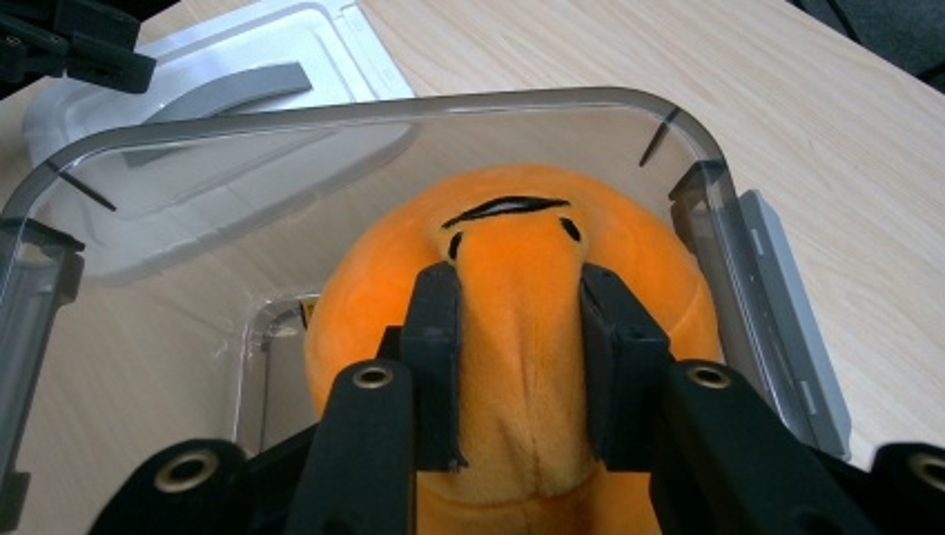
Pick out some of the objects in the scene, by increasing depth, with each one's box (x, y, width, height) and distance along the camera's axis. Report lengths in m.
- clear plastic container: [0, 89, 849, 444], 0.218 m
- white plastic lid: [22, 0, 390, 165], 0.354 m

